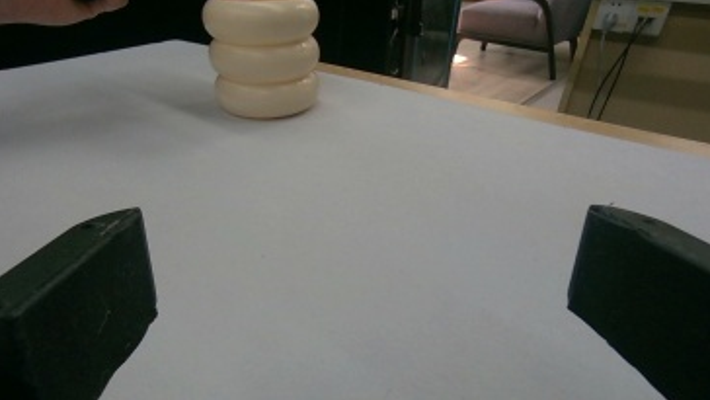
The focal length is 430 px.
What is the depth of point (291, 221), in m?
0.26
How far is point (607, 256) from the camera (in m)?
0.08
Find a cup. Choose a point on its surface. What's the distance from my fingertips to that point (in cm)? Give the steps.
Where the fingertips would meet: pixel (364, 255), depth ≈ 11.2 cm
Cup: pixel (262, 55), depth ≈ 35.8 cm
Forward = object depth − fingertip depth = 35.8 − 11.2 = 24.6 cm
Right of the fingertips ≈ -6.7 cm
Down from the fingertips ≈ -15.4 cm
Straight-line distance = √(forward² + right² + down²) = √(24.6² + (-6.7)² + (-15.4)²) = 29.8 cm
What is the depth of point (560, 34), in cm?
307.4
